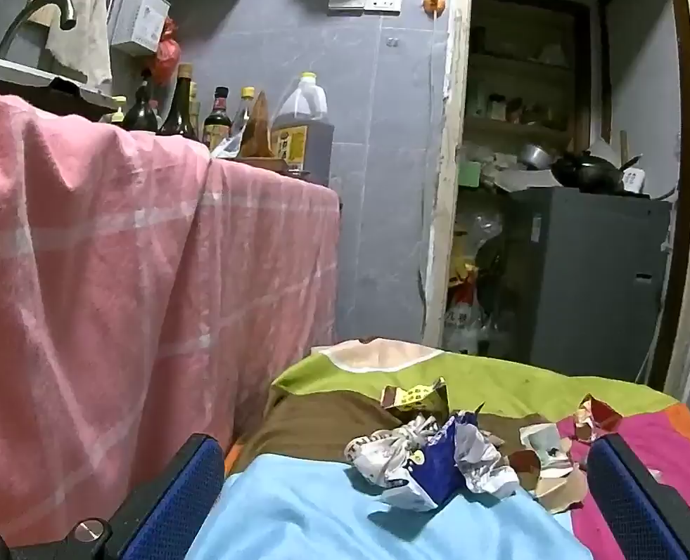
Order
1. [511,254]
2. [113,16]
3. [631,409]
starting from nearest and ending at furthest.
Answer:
[631,409] → [113,16] → [511,254]

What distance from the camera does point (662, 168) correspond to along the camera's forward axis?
1.25m

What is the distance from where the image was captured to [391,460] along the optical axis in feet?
0.95

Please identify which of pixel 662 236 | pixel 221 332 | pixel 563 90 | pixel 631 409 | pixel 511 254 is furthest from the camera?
pixel 563 90

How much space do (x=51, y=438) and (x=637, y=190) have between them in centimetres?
182.7

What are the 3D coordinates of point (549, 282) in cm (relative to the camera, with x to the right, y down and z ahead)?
(63.5, 0.1, 124.2)

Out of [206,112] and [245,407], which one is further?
[206,112]

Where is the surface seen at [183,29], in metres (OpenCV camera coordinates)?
(-0.440, -0.658, 0.939)

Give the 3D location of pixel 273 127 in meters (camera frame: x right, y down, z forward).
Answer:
(-0.150, -0.312, 0.839)

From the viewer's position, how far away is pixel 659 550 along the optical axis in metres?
0.05

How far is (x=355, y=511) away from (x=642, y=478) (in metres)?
0.23

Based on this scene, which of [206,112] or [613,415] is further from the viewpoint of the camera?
[206,112]

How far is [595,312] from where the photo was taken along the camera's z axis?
4.054 feet

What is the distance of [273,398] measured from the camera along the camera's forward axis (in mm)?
411

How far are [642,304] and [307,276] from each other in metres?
1.20

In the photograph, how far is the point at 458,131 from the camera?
913 millimetres

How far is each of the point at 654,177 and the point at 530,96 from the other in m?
0.91

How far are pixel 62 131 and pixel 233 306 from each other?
25.2 cm

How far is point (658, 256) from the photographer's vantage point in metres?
1.19

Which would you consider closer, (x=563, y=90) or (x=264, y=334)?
(x=264, y=334)

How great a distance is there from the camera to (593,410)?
376 mm

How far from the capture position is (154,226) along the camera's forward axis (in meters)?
0.23

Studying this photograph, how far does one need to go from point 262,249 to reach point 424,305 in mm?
577
